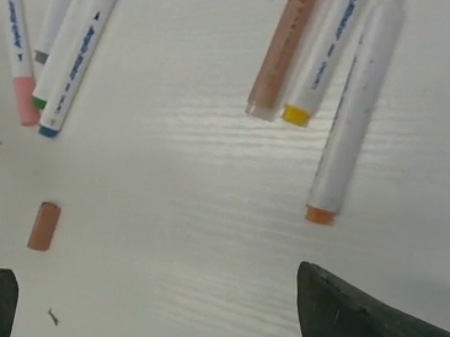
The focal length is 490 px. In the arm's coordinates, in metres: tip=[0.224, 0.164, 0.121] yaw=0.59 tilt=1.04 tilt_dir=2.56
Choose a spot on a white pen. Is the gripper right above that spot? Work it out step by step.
White pen: at (386, 16)
Going straight down, the gripper lands at: (279, 260)
Gap right in the image ~ 0.053 m
Gap up in the image ~ 0.101 m
Image right, in the arm's axes = (cos(yaw), sin(yaw)) = (cos(0.59), sin(0.59)) = (0.831, 0.556)
Image up, in the arm's axes = (-sin(yaw), cos(yaw)) = (-0.556, 0.831)
Move = gap right * image right + gap up * image up = 0.053 * (0.831, 0.556) + 0.101 * (-0.556, 0.831) = (-0.012, 0.113) m
Target = tip + move = (0.224, 0.164) + (-0.012, 0.113) = (0.212, 0.277) m
Length of the move = sqrt((-0.012)**2 + 0.113**2) = 0.114 m
Lined up (within 0.02 m)? 0.114 >= 0.02, so no
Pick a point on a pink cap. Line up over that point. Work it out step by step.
Pink cap: at (23, 84)
Going straight down, the gripper lands at: (279, 260)
Gap right in the image ~ -0.165 m
Gap up in the image ~ 0.113 m
Image right, in the arm's axes = (cos(yaw), sin(yaw)) = (cos(0.59), sin(0.59)) = (0.831, 0.556)
Image up, in the arm's axes = (-sin(yaw), cos(yaw)) = (-0.556, 0.831)
Move = gap right * image right + gap up * image up = -0.165 * (0.831, 0.556) + 0.113 * (-0.556, 0.831) = (-0.200, 0.002) m
Target = tip + move = (0.224, 0.164) + (-0.200, 0.002) = (0.024, 0.166) m
Length of the move = sqrt((-0.200)**2 + 0.002**2) = 0.200 m
Lined up already (within 0.02 m)? 0.200 >= 0.02, so no
